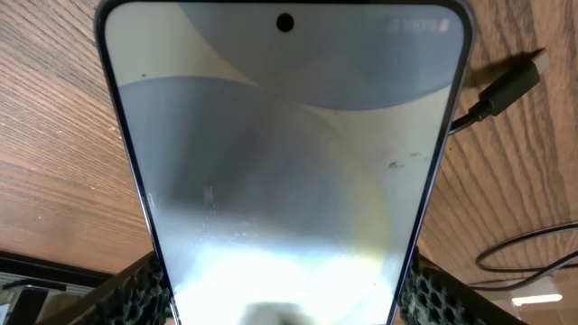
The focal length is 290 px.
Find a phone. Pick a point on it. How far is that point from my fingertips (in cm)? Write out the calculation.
Where the fingertips would meet: at (286, 266), depth ≈ 9.5 cm
Phone: at (285, 99), depth ≈ 6.4 cm
Forward = object depth - fingertip depth = 6.4 - 9.5 = -3.1 cm
Right of the fingertips ≈ 0.0 cm
Down from the fingertips ≈ -4.7 cm
Distance = √(forward² + right² + down²) = √((-3.1)² + 0.0² + (-4.7)²) = 5.6 cm
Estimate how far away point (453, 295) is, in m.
0.064
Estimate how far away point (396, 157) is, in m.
0.069
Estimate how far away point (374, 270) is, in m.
0.087
